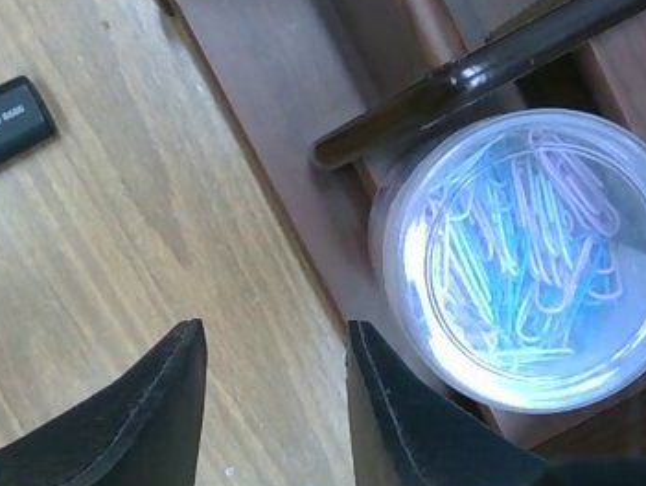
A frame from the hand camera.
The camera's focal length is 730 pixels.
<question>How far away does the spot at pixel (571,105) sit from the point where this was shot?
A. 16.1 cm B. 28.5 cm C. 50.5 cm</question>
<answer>A</answer>
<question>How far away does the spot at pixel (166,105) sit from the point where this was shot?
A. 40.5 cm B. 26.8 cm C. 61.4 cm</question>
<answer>B</answer>
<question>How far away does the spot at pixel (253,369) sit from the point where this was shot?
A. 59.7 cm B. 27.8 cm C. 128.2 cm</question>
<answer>B</answer>
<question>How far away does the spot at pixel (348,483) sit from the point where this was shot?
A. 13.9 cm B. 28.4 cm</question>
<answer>B</answer>
